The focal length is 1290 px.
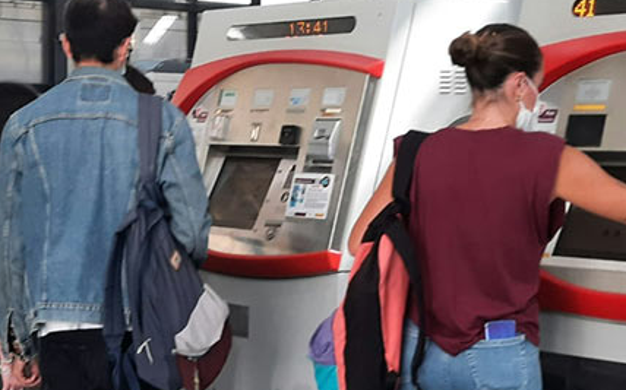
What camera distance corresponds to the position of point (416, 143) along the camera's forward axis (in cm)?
268

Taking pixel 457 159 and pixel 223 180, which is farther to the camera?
pixel 223 180

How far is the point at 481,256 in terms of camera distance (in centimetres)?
258

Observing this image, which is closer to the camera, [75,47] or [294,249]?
[75,47]

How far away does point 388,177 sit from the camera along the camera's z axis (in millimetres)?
2748

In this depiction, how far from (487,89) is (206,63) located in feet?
6.13

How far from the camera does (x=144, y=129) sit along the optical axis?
291cm

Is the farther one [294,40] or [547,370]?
[294,40]

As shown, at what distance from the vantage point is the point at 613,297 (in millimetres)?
2807

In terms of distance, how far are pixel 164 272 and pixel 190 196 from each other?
182 millimetres

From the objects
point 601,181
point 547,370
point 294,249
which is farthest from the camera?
point 294,249

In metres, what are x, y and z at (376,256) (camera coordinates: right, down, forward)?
(0.13, 0.13, 2.67)

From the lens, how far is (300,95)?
12.8 feet

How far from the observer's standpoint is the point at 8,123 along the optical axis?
9.84 feet

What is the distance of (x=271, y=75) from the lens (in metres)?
4.07

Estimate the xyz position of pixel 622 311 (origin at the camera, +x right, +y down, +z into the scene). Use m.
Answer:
(0.68, 0.26, 2.80)

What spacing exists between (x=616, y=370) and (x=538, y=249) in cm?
43

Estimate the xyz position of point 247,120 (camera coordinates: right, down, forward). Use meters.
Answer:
(-0.20, -0.24, 4.09)

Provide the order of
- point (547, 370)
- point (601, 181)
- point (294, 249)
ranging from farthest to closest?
point (294, 249), point (547, 370), point (601, 181)

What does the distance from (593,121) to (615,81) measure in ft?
0.36

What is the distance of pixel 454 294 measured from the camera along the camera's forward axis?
2.59 metres

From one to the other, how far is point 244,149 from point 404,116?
2.18 feet

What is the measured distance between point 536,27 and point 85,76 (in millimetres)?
1132
